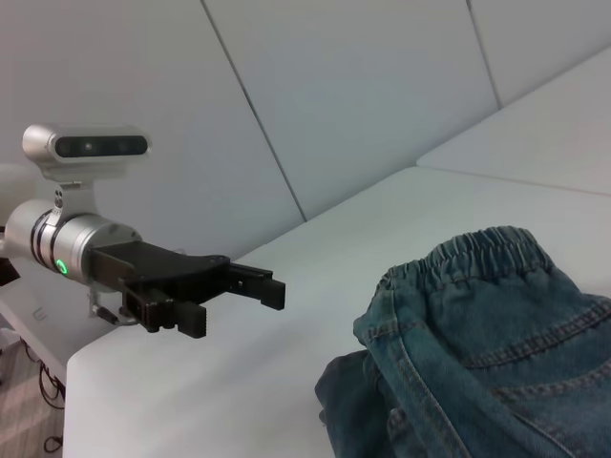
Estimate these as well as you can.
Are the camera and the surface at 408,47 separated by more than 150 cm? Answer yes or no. No.
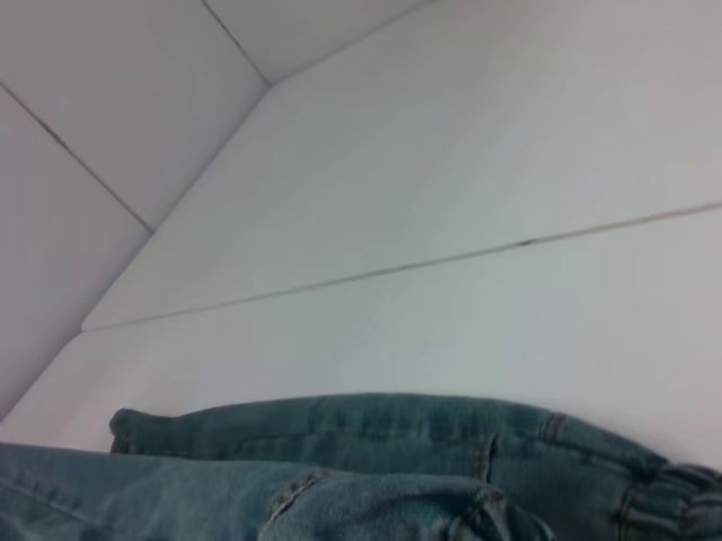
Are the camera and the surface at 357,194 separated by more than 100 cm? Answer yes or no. No.
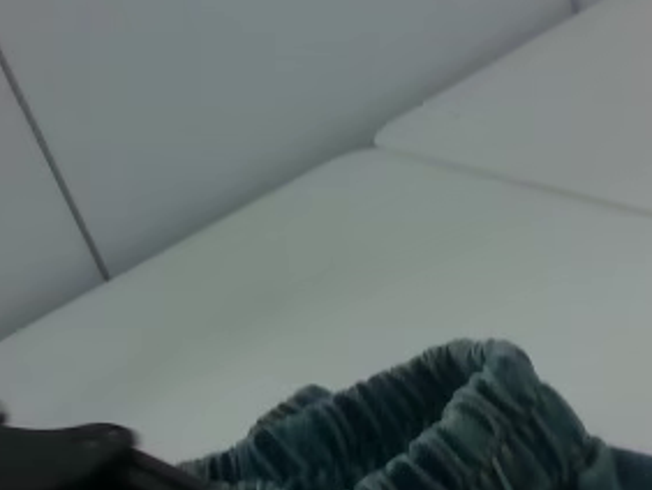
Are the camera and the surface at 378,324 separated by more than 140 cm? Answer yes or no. No.
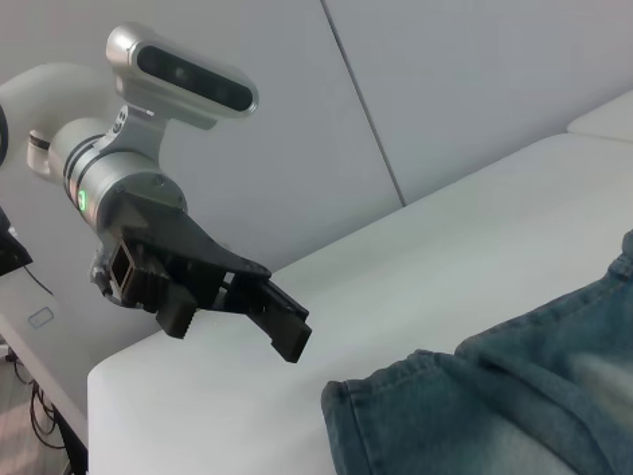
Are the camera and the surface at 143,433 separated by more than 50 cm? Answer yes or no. Yes.
